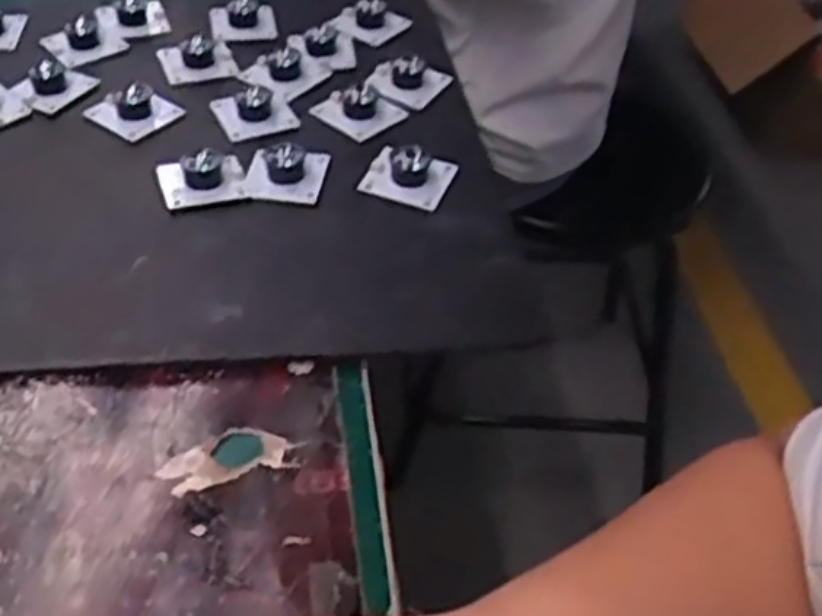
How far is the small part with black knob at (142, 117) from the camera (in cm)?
56.3
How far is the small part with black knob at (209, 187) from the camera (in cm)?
51.8
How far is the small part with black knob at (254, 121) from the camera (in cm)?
56.3
